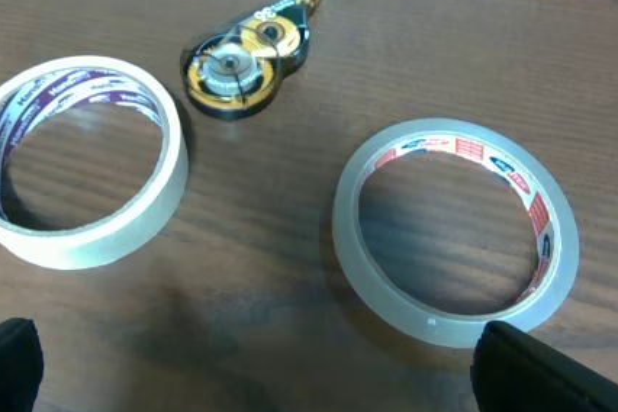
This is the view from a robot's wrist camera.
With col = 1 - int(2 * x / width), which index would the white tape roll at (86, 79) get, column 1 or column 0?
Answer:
Column 1
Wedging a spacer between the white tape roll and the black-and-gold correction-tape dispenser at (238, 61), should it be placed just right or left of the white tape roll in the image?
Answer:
Right
